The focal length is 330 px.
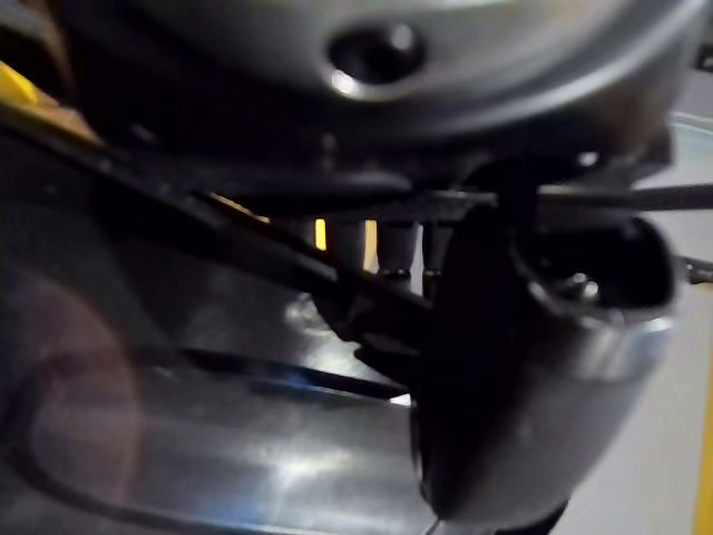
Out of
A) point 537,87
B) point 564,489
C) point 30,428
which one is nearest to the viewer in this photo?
point 537,87

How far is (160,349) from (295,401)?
0.041 metres

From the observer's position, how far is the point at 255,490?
0.110m

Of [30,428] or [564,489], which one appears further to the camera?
[30,428]

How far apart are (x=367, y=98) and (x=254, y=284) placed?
0.056 metres

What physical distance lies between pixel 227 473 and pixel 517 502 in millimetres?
87

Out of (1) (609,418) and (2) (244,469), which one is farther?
(2) (244,469)

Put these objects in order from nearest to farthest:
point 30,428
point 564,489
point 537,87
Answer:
1. point 537,87
2. point 564,489
3. point 30,428

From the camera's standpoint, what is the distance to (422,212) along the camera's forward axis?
2.76 inches

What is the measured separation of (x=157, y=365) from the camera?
9.6 cm

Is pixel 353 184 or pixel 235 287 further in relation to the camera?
pixel 235 287

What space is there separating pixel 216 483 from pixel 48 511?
4.6 centimetres

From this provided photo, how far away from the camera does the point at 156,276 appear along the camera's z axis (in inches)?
3.25

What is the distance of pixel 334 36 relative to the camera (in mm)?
41

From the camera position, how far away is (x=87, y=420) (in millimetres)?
96

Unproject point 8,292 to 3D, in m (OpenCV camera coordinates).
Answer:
(-0.087, 0.002, 0.078)

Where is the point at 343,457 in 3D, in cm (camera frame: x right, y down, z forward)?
(-0.9, 5.7, 11.1)

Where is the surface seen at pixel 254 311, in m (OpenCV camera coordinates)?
(-0.032, 0.007, 0.090)

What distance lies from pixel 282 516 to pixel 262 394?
46 millimetres

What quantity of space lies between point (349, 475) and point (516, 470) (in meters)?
0.069

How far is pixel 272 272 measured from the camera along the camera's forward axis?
8.3 cm

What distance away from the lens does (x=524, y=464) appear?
0.197 ft

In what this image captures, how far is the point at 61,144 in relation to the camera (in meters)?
0.061
